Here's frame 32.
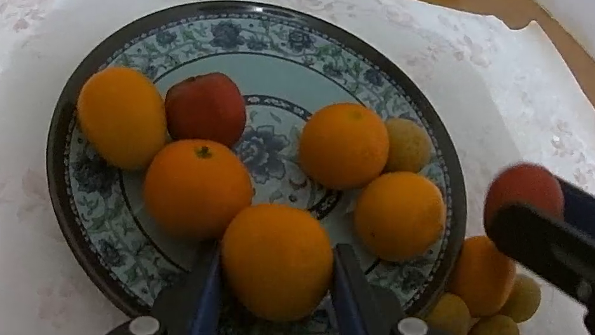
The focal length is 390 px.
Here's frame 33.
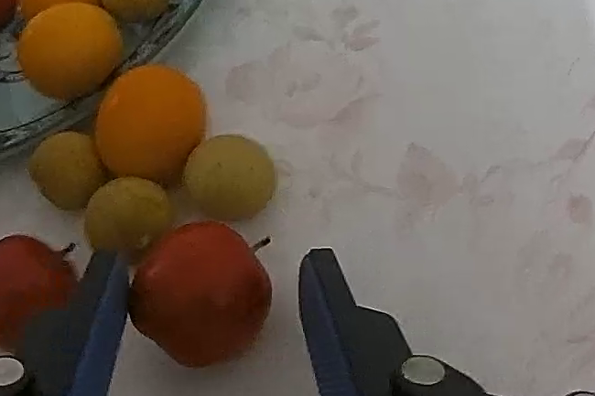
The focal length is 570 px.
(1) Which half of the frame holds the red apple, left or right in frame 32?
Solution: left
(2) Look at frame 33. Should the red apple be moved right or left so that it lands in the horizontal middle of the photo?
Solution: right
